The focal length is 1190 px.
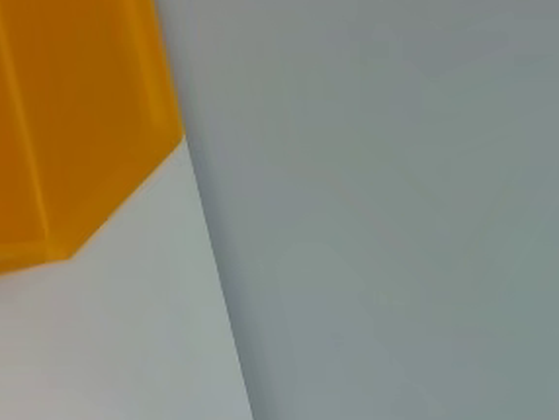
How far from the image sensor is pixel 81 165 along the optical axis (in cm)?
45.8

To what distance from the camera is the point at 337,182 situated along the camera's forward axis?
0.763 metres

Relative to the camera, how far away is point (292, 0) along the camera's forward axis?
0.767 meters

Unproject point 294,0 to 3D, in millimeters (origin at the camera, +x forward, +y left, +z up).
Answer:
(766, -9, 133)

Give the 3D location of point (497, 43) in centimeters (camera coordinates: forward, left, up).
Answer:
(72.8, -13.3, 10.1)

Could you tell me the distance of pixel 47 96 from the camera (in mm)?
461

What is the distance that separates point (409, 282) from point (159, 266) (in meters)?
0.165

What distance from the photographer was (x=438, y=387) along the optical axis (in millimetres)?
751

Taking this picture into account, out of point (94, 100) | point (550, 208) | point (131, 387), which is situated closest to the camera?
point (94, 100)

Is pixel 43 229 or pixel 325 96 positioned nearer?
pixel 43 229

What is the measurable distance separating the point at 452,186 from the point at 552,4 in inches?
4.86

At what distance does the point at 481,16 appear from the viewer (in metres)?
0.730

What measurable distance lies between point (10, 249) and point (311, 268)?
1.164 ft

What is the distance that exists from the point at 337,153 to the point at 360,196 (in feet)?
0.103

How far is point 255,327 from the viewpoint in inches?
30.82

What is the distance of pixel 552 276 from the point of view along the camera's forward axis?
2.377ft

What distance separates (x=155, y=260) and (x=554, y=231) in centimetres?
24.2

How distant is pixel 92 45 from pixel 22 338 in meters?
0.153

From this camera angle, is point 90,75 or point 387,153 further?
point 387,153

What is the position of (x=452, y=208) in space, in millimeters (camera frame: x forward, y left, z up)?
(741, -108, 1)

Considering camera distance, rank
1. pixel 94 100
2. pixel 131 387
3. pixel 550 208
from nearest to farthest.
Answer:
pixel 94 100, pixel 131 387, pixel 550 208

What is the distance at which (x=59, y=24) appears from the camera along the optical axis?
0.458 metres
